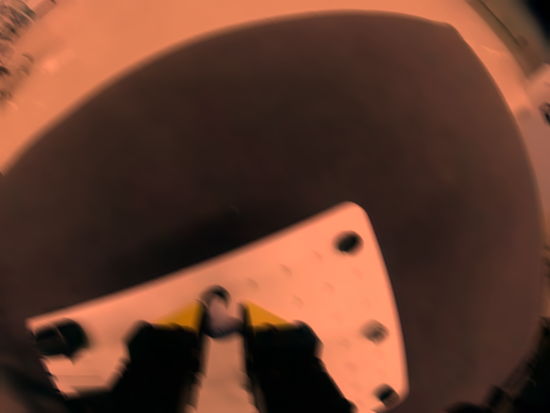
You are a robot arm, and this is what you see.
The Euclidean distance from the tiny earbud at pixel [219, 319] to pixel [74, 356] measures 0.115 meters.
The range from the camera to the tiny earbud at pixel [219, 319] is 0.094 meters.
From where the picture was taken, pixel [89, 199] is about 0.134 meters away.
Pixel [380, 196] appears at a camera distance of 0.147 meters.
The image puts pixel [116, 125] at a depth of 0.146 meters.
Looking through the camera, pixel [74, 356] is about 0.086 meters away.
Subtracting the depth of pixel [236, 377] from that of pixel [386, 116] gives 0.045 meters.
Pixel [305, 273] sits 0.129 meters from the camera.
